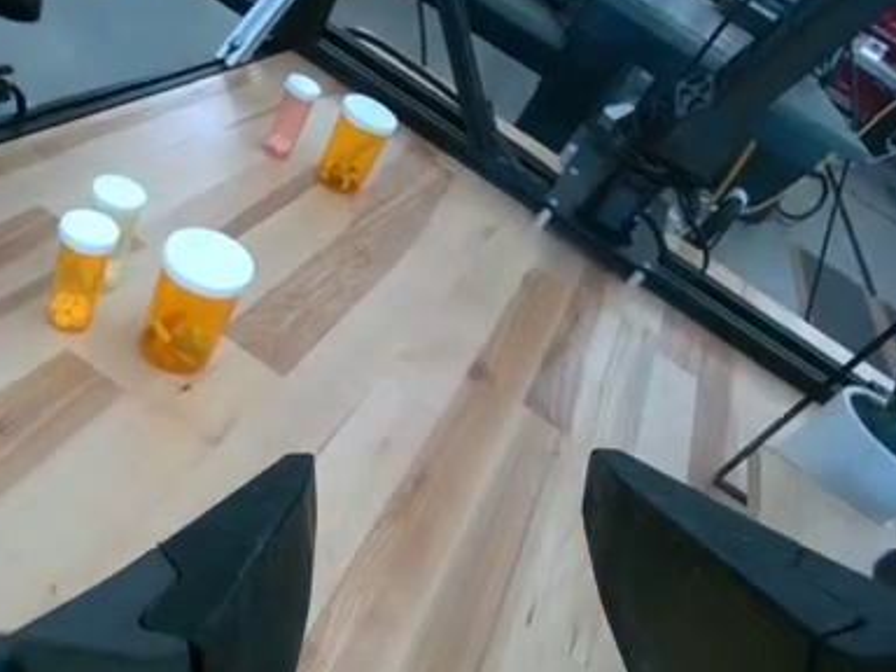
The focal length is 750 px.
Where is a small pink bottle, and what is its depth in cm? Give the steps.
Position in the image: (304, 92)
Opposite edges: (271, 152), (308, 77)
Apparent span = √((308 - 271)² + (152 - 77)²) = 84 px
Physical span ≈ 6.5 cm
Depth = focal length · physical span / apparent span = 750 · 6.5 / 84 = 58.0 cm
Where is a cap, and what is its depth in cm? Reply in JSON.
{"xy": [369, 117], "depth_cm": 57.9}
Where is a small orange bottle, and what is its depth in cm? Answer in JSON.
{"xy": [204, 278], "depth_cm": 36.0}
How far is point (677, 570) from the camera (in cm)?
7.6
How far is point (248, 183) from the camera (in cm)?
56.2
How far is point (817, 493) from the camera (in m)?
0.520
